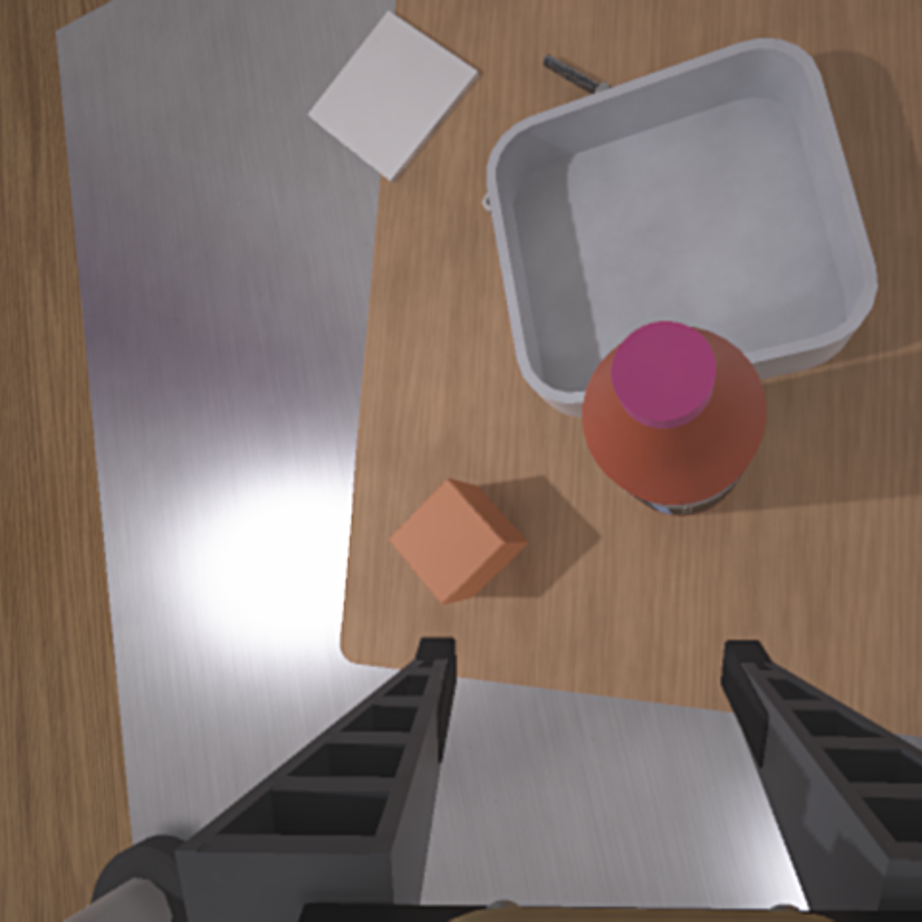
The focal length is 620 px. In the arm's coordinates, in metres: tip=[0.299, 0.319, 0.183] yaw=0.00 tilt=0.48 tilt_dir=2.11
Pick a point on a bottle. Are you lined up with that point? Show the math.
Bottle: pixel (667, 396)
Where the gripper would land: (654, 588)
Offset right in the image ≈ 0.018 m
Offset up in the image ≈ 0.070 m
Image right, in the arm's axes = (cos(yaw), sin(yaw)) = (cos(0.00), sin(0.00)) = (1.000, 0.000)
Image up, in the arm's axes = (-sin(yaw), cos(yaw)) = (0.000, 1.000)
Move = offset right · image right + offset up · image up = 0.018 · (1.000, 0.000) + 0.070 · (0.000, 1.000) = (0.018, 0.070) m
New position = tip + move = (0.299, 0.319) + (0.018, 0.070) = (0.317, 0.389) m
Length of the move = √(0.018² + 0.070²) = 0.072 m
Lined up (within 0.02 m)? 0.072 ≥ 0.02, so no
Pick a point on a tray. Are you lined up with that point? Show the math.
Tray: pixel (682, 219)
Where the gripper would land: (654, 588)
Offset right in the image ≈ 0.021 m
Offset up in the image ≈ 0.229 m
Image right, in the arm's axes = (cos(yaw), sin(yaw)) = (cos(0.00), sin(0.00)) = (1.000, 0.000)
Image up, in the arm's axes = (-sin(yaw), cos(yaw)) = (0.000, 1.000)
Move = offset right · image right + offset up · image up = 0.021 · (1.000, 0.000) + 0.229 · (0.000, 1.000) = (0.021, 0.229) m
New position = tip + move = (0.299, 0.319) + (0.021, 0.229) = (0.320, 0.548) m
Length of the move = √(0.021² + 0.229²) = 0.230 m
Lined up (within 0.02 m)? 0.230 ≥ 0.02, so no
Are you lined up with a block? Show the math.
Block: pixel (458, 540)
Where the gripper would land: (654, 588)
Offset right in the image ≈ -0.106 m
Offset up in the image ≈ 0.027 m
Image right, in the arm's axes = (cos(yaw), sin(yaw)) = (cos(0.00), sin(0.00)) = (1.000, 0.000)
Image up, in the arm's axes = (-sin(yaw), cos(yaw)) = (0.000, 1.000)
Move = offset right · image right + offset up · image up = -0.106 · (1.000, 0.000) + 0.027 · (0.000, 1.000) = (-0.106, 0.027) m
New position = tip + move = (0.299, 0.319) + (-0.106, 0.027) = (0.193, 0.346) m
Length of the move = √((-0.106)² + 0.027²) = 0.109 m
Lined up (within 0.02 m)? 0.109 ≥ 0.02, so no
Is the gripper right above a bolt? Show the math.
Bolt: pixel (573, 75)
Where the gripper would land: (654, 588)
Offset right in the image ≈ -0.048 m
Offset up in the image ≈ 0.338 m
Image right, in the arm's axes = (cos(yaw), sin(yaw)) = (cos(0.00), sin(0.00)) = (1.000, 0.000)
Image up, in the arm's axes = (-sin(yaw), cos(yaw)) = (0.000, 1.000)
Move = offset right · image right + offset up · image up = -0.048 · (1.000, 0.000) + 0.338 · (0.000, 1.000) = (-0.048, 0.338) m
New position = tip + move = (0.299, 0.319) + (-0.048, 0.338) = (0.251, 0.657) m
Length of the move = √((-0.048)² + 0.338²) = 0.341 m
Lined up (within 0.02 m)? 0.341 ≥ 0.02, so no
